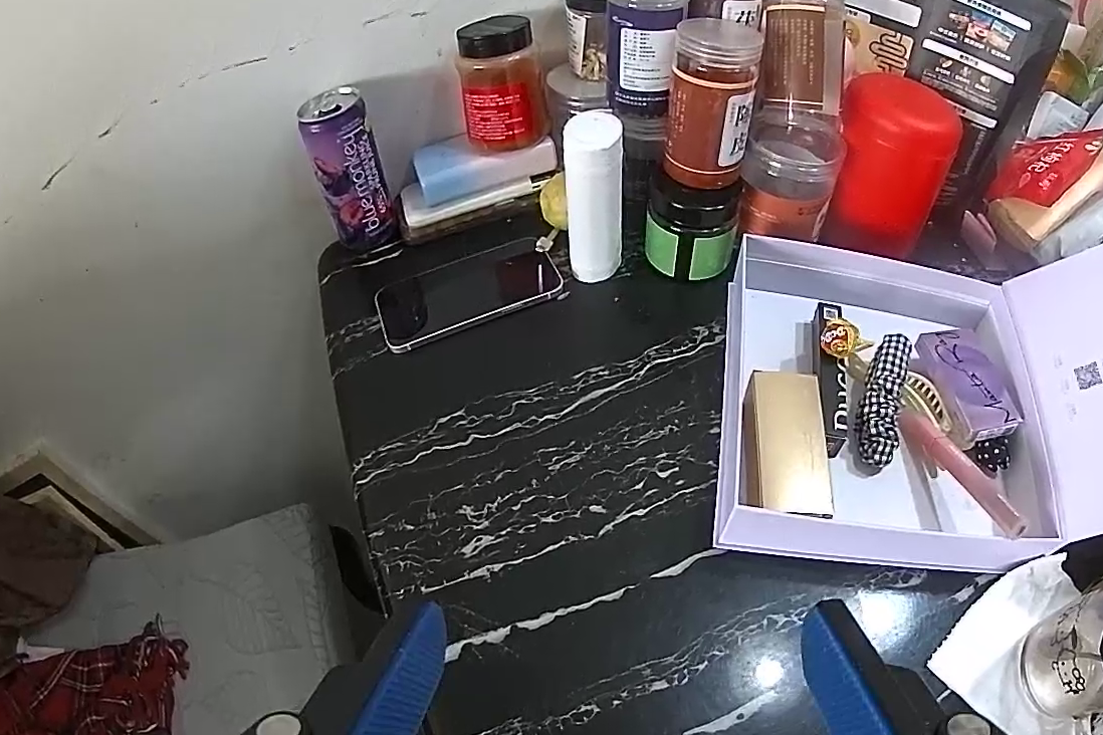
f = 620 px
the phone measured length: 15 centimeters
shallower of the white bottle and the phone: the white bottle
